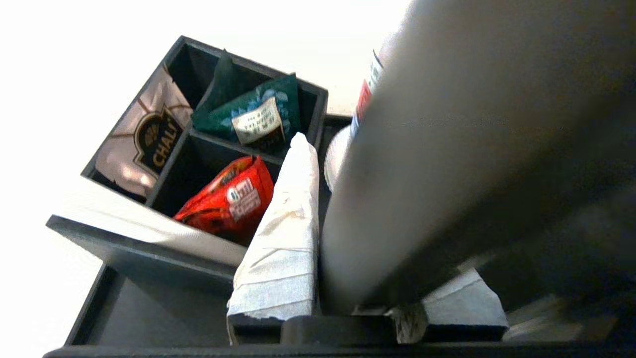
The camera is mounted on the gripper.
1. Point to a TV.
I don't see a TV.
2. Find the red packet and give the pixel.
<225, 197>
